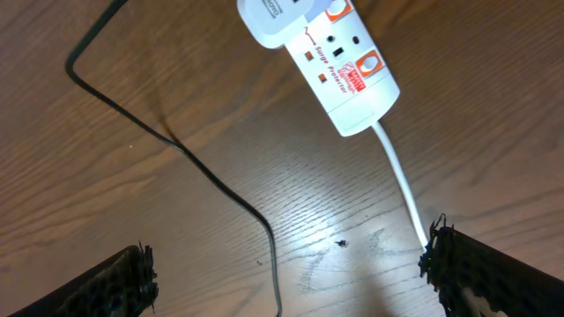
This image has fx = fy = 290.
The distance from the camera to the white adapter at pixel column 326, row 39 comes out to 242 mm.
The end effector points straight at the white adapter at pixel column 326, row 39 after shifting 39 mm right and 62 mm up.
